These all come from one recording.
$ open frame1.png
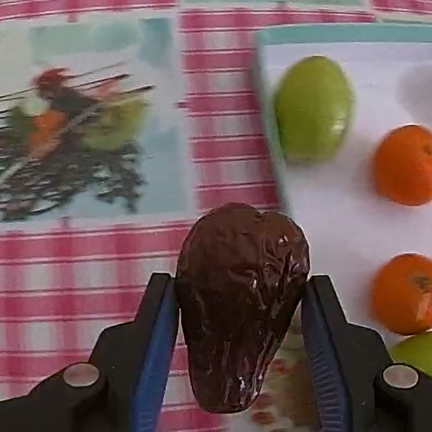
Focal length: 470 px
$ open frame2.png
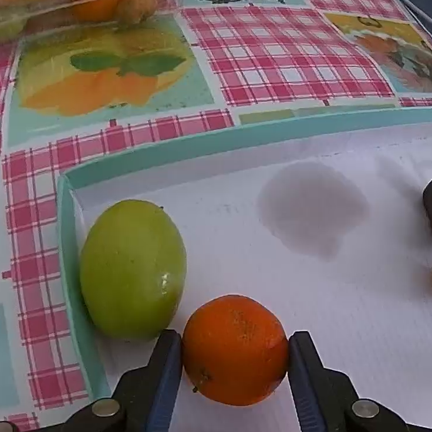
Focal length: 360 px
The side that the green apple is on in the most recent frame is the left.
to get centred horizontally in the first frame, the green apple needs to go left.
